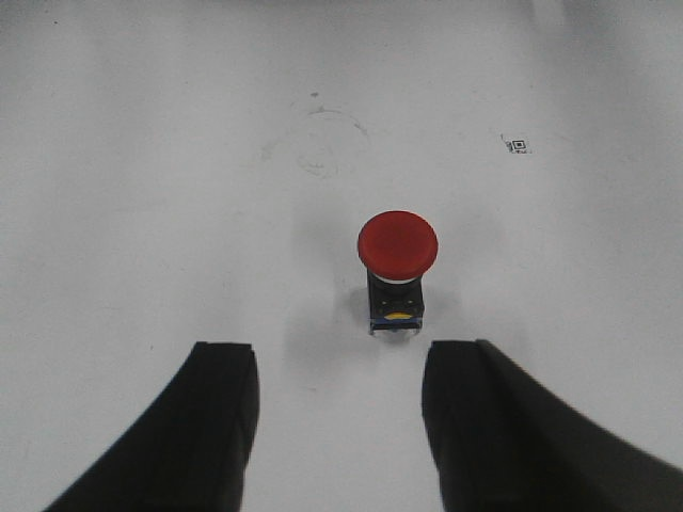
To fit around the red button, the fingers should spread 3.7cm.
Relative to the camera, the red button sits at a depth of 25.1cm.
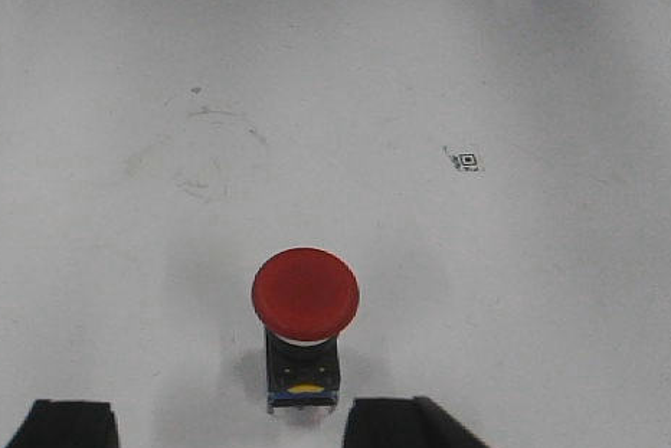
Relative to the camera, the red button sits at a depth of 25.3cm.
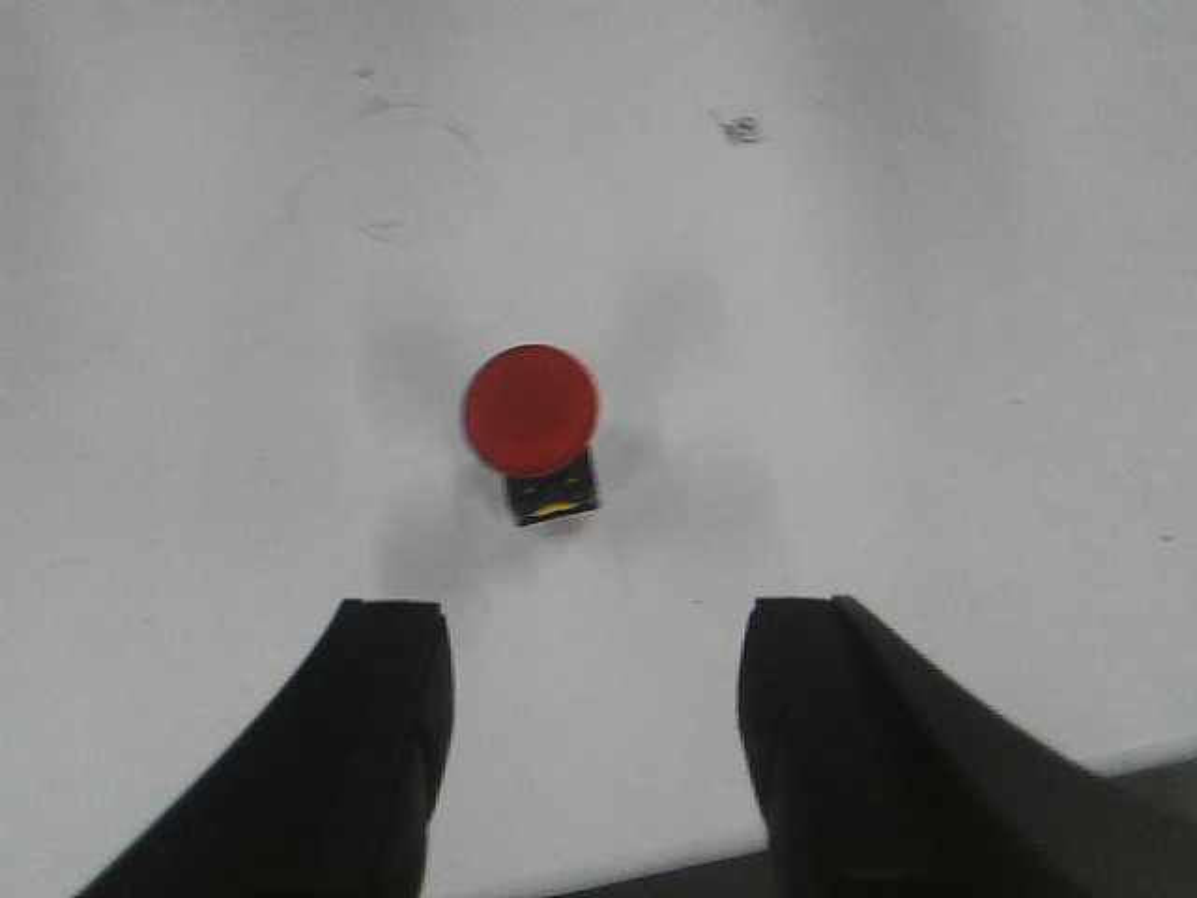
Relative to the camera, the red button sits at a depth of 25.4cm.
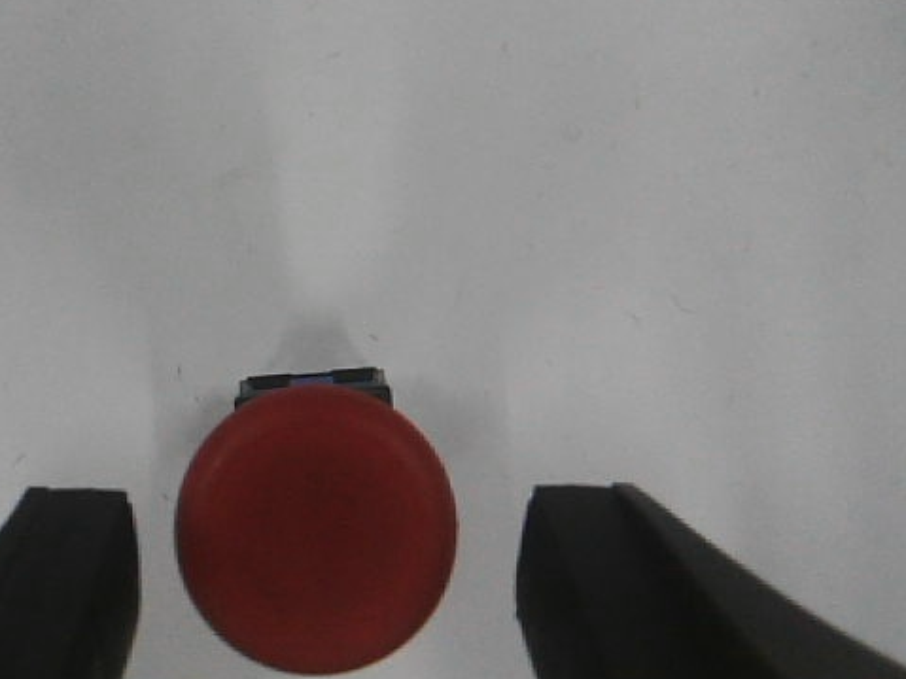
Relative to the camera, the red button sits at a depth of 12.7cm.
